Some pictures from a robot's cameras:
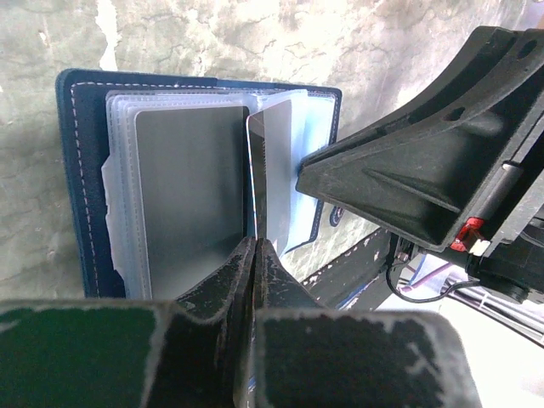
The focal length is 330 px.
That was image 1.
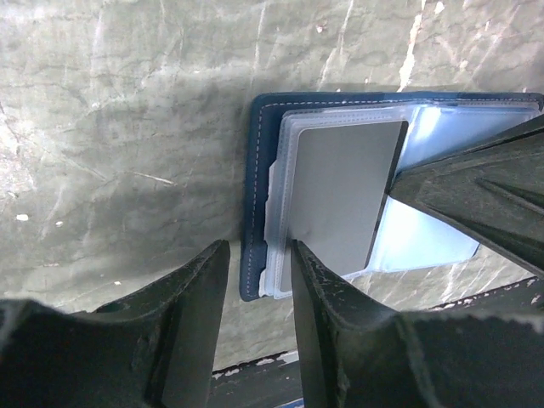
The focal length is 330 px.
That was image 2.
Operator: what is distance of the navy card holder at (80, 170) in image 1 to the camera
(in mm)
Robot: I'd say 112 mm.
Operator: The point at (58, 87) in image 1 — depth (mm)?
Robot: Maybe 102 mm.
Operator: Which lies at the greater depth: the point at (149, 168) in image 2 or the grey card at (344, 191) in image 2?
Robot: Probably the grey card at (344, 191) in image 2.
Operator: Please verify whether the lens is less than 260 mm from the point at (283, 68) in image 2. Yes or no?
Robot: Yes.
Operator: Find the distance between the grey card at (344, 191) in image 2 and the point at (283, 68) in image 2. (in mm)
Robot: 60 mm
